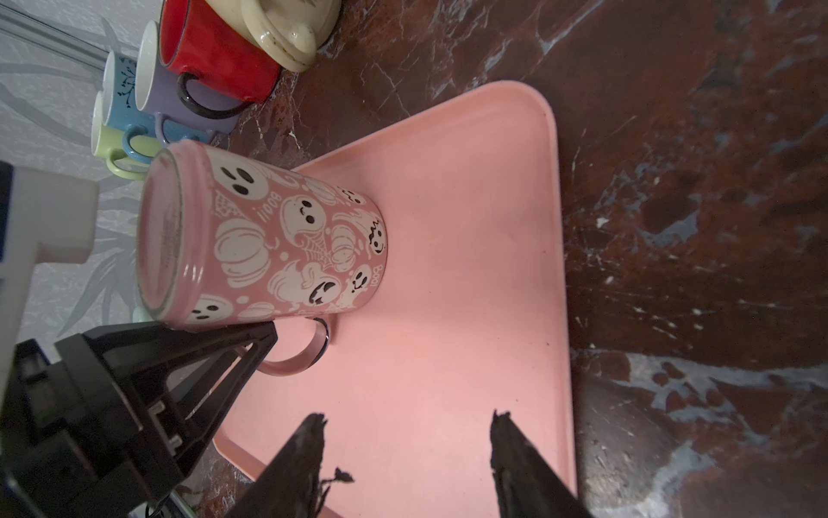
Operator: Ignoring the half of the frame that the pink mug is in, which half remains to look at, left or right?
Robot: Right.
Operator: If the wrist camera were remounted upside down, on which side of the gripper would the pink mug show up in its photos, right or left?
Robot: Right.
